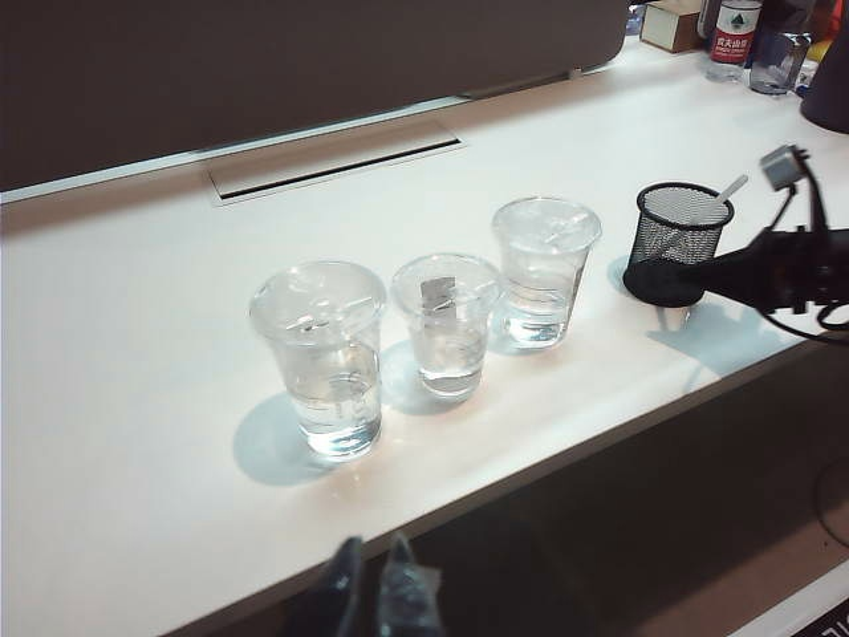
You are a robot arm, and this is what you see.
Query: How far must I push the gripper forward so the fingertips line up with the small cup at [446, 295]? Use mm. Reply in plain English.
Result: 377 millimetres along the approach axis.
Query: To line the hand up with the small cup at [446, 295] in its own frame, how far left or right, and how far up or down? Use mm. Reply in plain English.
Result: You'd move 14 millimetres to the right and 142 millimetres down.
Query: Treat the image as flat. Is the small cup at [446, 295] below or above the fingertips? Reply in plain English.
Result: In the image, the small cup at [446, 295] is above the fingertips.
